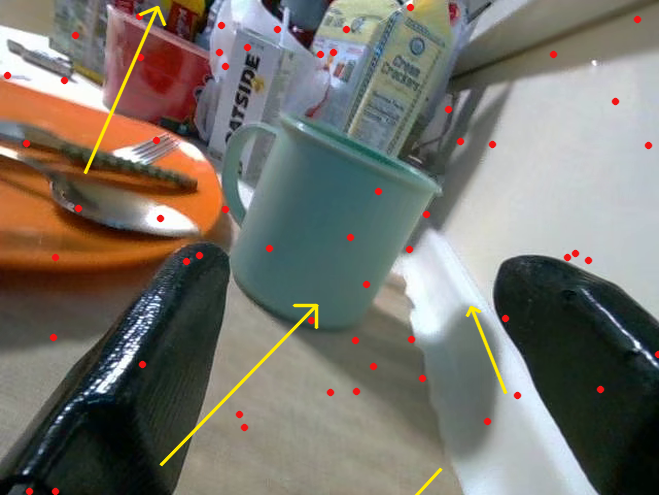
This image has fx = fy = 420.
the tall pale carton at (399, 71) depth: 15 inches.
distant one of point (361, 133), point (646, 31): Point (361, 133).
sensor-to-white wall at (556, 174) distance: 8 inches.
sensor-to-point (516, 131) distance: 11 inches.
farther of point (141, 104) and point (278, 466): Point (141, 104).
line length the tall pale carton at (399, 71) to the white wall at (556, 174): 8 inches.
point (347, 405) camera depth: 6 inches.
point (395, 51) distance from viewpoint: 14 inches.
